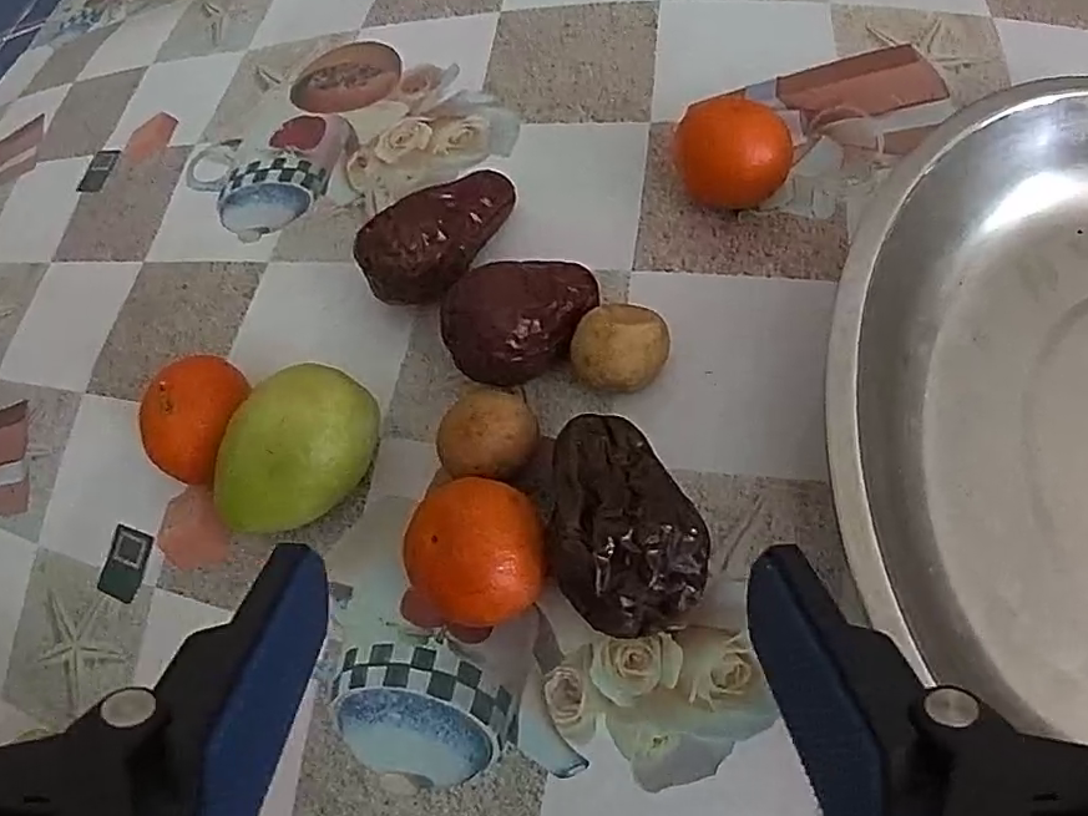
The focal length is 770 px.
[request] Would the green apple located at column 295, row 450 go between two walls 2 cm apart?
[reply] nope
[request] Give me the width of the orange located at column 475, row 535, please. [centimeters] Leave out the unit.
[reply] 3.3
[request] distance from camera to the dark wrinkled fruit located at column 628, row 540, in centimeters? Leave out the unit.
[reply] 15.7
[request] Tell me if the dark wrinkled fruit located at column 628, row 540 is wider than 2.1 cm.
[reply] yep
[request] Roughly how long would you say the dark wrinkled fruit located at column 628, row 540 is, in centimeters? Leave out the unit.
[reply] 4.9
